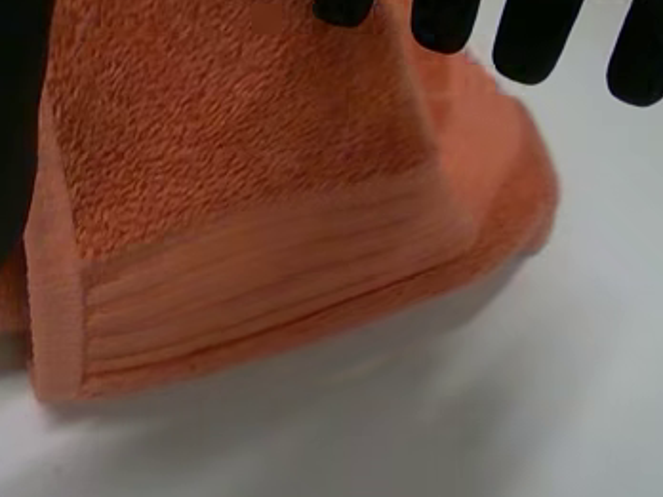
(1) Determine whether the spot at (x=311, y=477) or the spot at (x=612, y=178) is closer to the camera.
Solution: The spot at (x=311, y=477)
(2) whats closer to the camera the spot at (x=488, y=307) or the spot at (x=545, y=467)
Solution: The spot at (x=545, y=467)
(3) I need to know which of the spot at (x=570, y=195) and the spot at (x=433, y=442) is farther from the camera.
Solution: The spot at (x=570, y=195)
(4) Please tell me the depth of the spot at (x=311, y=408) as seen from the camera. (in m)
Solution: Around 0.210 metres
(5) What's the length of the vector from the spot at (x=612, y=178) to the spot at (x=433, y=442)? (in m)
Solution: Around 0.210 metres
